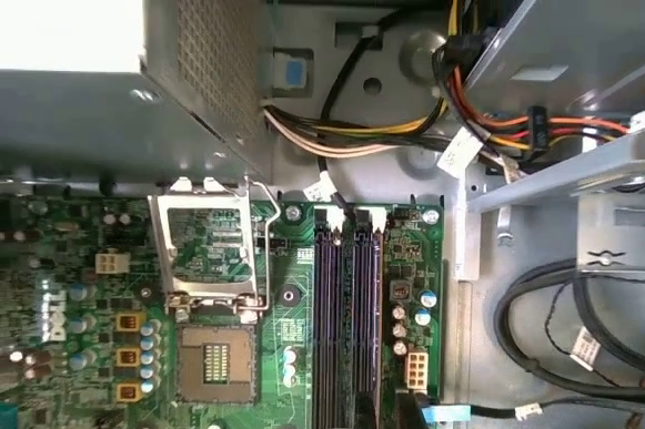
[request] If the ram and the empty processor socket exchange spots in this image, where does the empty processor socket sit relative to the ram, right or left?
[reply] right
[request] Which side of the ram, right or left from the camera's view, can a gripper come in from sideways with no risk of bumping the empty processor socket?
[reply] right
